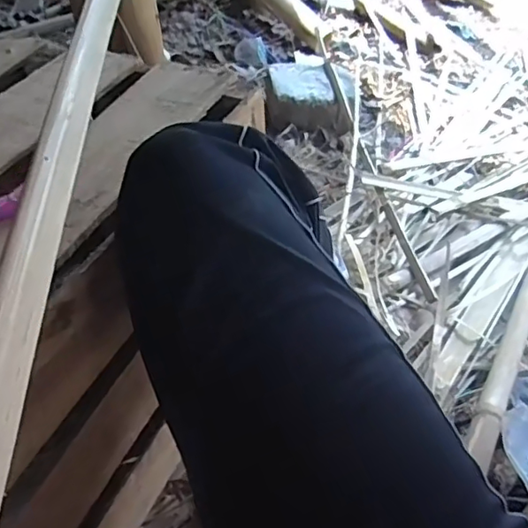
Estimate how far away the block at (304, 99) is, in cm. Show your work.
Endpoints: (266, 99), (356, 99)
Real size ≈ 21.0 cm
Size in the image = 356 − 266 = 90 px
Focal length ≈ 560 px
Depth = focal length × real size / size in the image = 560 × 21.0 / 90 = 130.7 cm
